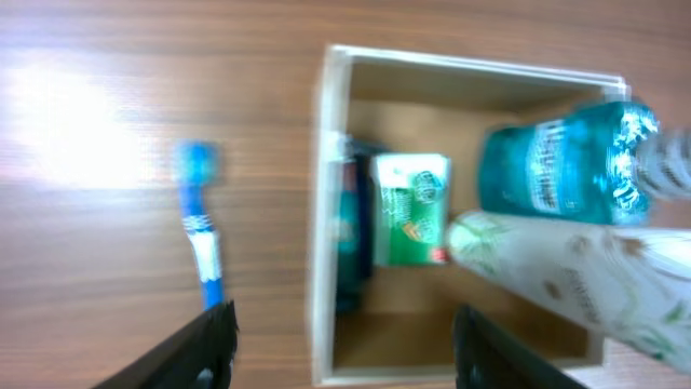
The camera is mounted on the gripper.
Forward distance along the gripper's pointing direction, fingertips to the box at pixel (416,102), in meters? 0.229
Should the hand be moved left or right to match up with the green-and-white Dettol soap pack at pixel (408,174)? right
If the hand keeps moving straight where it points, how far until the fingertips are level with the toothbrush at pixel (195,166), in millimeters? 183
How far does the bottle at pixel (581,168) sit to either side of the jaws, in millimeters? right by 135
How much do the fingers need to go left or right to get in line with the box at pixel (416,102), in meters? right by 0.059
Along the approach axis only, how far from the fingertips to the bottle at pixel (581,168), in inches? 4.5
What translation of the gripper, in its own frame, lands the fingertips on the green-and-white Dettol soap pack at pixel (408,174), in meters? right by 0.050, down by 0.036 and forward by 0.188
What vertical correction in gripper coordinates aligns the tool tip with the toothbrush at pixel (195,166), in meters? down by 0.028
